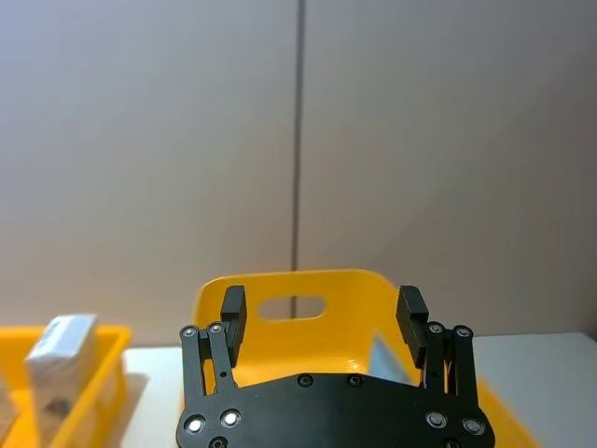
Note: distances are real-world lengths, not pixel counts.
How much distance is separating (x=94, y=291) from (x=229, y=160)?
0.753 ft

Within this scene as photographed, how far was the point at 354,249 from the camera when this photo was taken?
1.481 ft

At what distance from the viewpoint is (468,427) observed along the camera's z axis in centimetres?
10.7

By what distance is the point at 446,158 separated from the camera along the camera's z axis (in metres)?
0.42

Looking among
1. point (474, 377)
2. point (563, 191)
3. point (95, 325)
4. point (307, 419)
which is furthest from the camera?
point (563, 191)

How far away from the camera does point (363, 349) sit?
44.0cm

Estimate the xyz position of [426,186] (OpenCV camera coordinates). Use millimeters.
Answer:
(150, -45, 434)

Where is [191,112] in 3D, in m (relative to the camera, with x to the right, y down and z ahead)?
(-0.114, -0.118, 0.385)

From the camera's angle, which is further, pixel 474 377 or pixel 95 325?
pixel 95 325

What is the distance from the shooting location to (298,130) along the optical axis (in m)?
0.40

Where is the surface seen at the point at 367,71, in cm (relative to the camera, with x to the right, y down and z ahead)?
(7.1, -16.3, 38.9)

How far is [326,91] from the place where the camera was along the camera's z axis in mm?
392

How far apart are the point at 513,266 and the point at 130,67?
0.51 m

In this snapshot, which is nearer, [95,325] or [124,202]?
[95,325]

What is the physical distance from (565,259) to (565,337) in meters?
0.12

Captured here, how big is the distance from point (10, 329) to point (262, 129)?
33.2 cm

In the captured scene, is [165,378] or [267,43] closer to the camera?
[267,43]

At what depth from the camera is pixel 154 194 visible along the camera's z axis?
0.41 meters

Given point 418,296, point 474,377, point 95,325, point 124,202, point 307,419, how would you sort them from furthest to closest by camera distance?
point 124,202 → point 95,325 → point 418,296 → point 474,377 → point 307,419

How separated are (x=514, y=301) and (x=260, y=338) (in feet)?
1.13

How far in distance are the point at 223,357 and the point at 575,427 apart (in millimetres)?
413

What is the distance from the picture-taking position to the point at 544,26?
1.273 ft

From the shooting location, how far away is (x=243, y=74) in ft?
1.24
